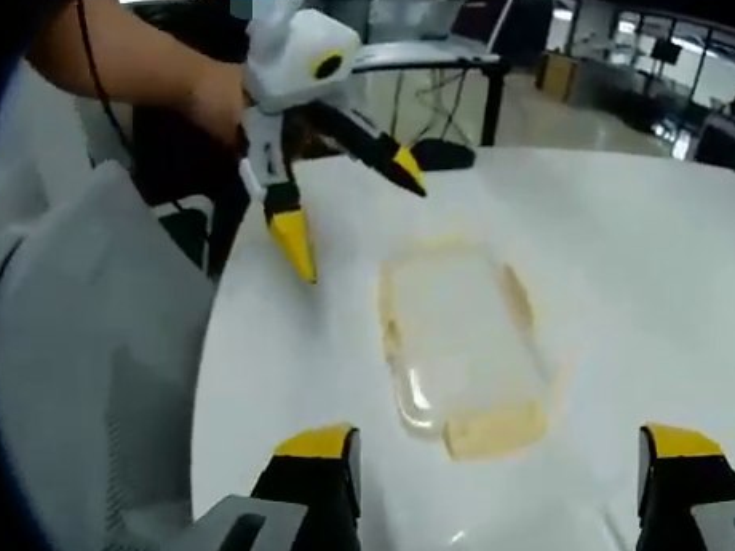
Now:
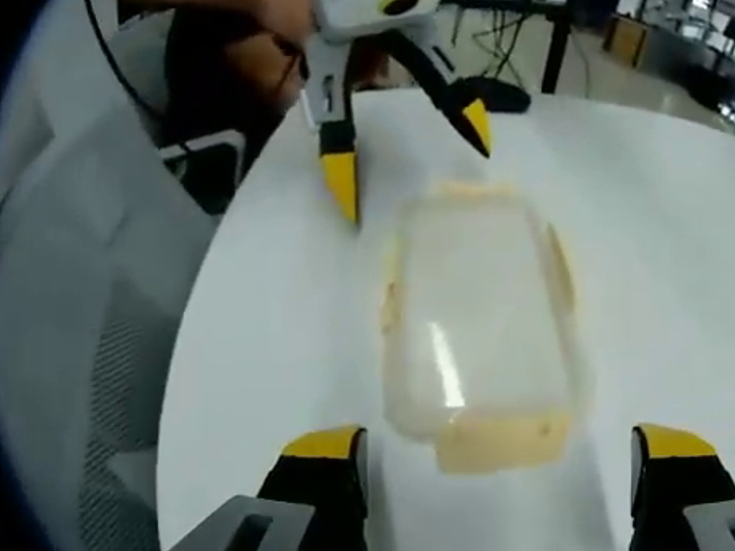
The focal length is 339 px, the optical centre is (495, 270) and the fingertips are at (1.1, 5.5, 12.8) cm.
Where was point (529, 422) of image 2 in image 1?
[516, 411]
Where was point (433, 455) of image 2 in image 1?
[445, 447]
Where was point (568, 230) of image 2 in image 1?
[521, 265]
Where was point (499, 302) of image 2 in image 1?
[473, 327]
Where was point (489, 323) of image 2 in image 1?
[469, 344]
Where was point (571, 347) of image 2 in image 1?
[537, 355]
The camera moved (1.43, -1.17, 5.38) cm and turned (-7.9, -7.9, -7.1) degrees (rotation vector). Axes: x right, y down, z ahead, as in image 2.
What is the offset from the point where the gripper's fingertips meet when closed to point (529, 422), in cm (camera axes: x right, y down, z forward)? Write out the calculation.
In image 1: (516, 411)
Lens distortion: small
Corrected for the turn = (516, 411) rotated by (7.9, 7.9, 7.1) degrees = (547, 365)
Disparity in y = 365 - 422 = -57 px
Pixels from centre = 365 - 270 = 95 px
Depth = (focal length * move down - pixels from centre * move ahead) / disparity = (339 * (-1.17) - 95 * 5.38) / (-57) = (-396.63 - 511.1) / (-57) = -907.73 / (-57) = 15.9 cm
Right of the camera: about 1.7 cm
Down from the camera: about 7.7 cm
From the fingertips = (right, down, depth) - fingertips = (1.7, 7.7, 15.9) - (1.1, 5.5, 12.8) = (0.6, 2.2, 3.1) cm
Between the fingers? no
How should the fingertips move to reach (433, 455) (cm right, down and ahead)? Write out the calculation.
In image 1: (445, 447)
Lens distortion: large, but it mostly cancels out here
Corrected for the turn = (445, 447) rotated by (7.9, 7.9, 7.1) degrees = (476, 385)
Disparity in y = 385 - 455 = -70 px
Pixels from centre = 385 - 270 = 115 px
Depth = (focal length * move down - pixels from centre * move ahead) / disparity = (339 * (-1.17) - 115 * 5.38) / (-70) = (-396.63 - 618.7) / (-70) = -1015.33 / (-70) = 14.5 cm
Right of the camera: about -3.0 cm
Down from the camera: about 9.0 cm
From the fingertips = (right, down, depth) - fingertips = (-3.0, 9.0, 14.5) - (1.1, 5.5, 12.8) = (-4.1, 3.5, 1.7) cm
Between the fingers? no
